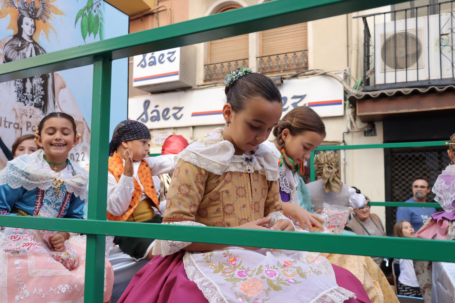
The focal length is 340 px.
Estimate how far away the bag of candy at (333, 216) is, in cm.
200.6
